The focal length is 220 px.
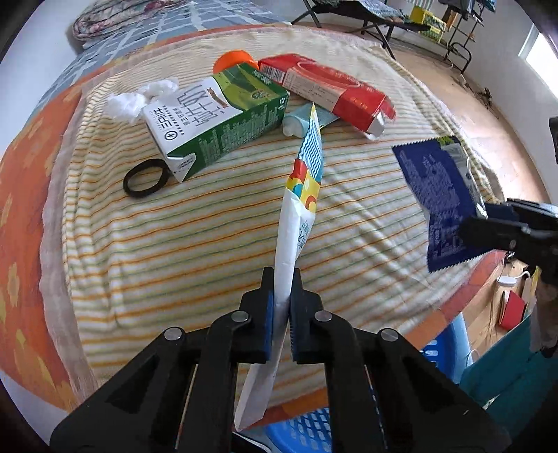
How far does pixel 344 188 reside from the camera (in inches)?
6.59

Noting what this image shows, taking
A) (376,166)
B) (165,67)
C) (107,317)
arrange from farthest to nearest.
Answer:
(165,67) → (376,166) → (107,317)

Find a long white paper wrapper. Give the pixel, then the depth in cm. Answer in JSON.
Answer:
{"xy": [299, 208], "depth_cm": 11.6}

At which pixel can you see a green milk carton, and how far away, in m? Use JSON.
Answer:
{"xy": [216, 122], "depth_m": 0.132}

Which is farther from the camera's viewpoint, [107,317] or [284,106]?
[284,106]

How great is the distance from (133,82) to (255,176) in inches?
10.19

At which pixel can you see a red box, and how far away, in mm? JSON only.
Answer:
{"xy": [331, 91], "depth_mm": 175}

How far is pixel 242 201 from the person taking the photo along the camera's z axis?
15.4 cm

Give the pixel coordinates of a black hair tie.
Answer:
[144, 177]

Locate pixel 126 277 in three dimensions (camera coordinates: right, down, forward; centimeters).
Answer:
(-10.9, 4.1, 12.1)

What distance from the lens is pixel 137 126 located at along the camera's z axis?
17.5 cm

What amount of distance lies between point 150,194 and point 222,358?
0.14 meters

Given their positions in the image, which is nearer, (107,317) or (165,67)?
(107,317)

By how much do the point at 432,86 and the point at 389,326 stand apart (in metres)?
1.64

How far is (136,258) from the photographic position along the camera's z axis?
0.13 meters

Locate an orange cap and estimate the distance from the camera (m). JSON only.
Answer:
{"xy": [233, 59], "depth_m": 0.164}

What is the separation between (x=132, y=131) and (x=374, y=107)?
9.73 inches

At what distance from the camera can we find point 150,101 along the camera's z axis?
163 millimetres

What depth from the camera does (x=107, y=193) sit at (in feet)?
0.47

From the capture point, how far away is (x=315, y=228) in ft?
0.50

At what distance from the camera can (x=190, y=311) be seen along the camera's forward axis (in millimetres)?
122

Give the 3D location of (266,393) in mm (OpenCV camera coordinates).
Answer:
(-7, 90, 84)

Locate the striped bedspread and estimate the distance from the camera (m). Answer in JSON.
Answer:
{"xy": [174, 244], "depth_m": 0.136}
